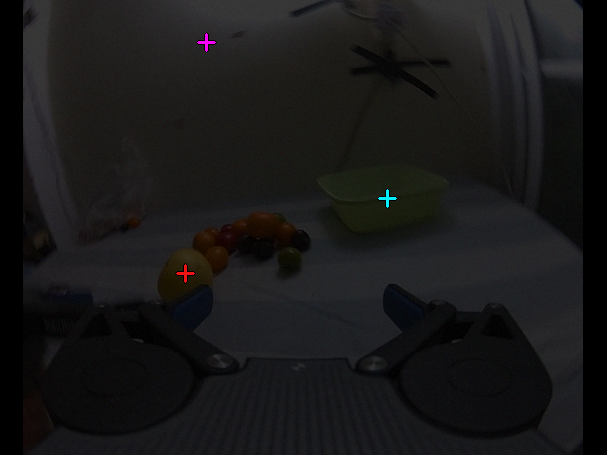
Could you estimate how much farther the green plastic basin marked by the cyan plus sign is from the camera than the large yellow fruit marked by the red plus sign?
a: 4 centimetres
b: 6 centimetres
b
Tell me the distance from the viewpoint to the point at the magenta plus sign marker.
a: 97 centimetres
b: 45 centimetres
b
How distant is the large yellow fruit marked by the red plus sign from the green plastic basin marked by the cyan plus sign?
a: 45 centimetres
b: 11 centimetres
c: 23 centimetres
c
